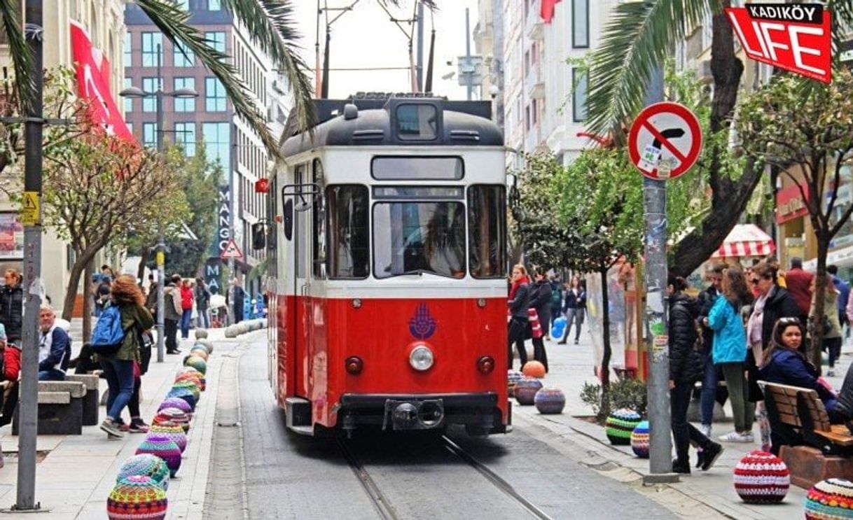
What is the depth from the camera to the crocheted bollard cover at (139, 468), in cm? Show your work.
Edge pixels: (119, 468), (169, 475)
Real span parallel to the image plane ≈ 35.3 cm
Span in the image = sqrt((169 - 119)^2 + (475 - 468)^2) = 50 px
Focal length ≈ 1660 px
Depth = focal length * real span / span in the image = 1660 * 35.3 / 50 = 1172.0 cm
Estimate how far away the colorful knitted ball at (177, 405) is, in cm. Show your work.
Edge pixels: (157, 408), (193, 410)
Real span parallel to the image plane ≈ 37.2 cm
Span in the image = sqrt((193 - 157)^2 + (410 - 408)^2) = 36 px
Depth = focal length * real span / span in the image = 1660 * 37.2 / 36 = 1715.3 cm
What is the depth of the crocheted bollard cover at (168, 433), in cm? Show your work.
Edge pixels: (151, 424), (187, 444)
Real span parallel to the image plane ≈ 35.8 cm
Span in the image = sqrt((187 - 151)^2 + (444 - 424)^2) = 41 px
Depth = focal length * real span / span in the image = 1660 * 35.8 / 41 = 1449.5 cm
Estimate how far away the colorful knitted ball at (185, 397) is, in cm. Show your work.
Edge pixels: (167, 392), (195, 407)
Real span parallel to the image plane ≈ 38.0 cm
Span in the image = sqrt((195 - 167)^2 + (407 - 392)^2) = 32 px
Depth = focal length * real span / span in the image = 1660 * 38.0 / 32 = 1971.2 cm
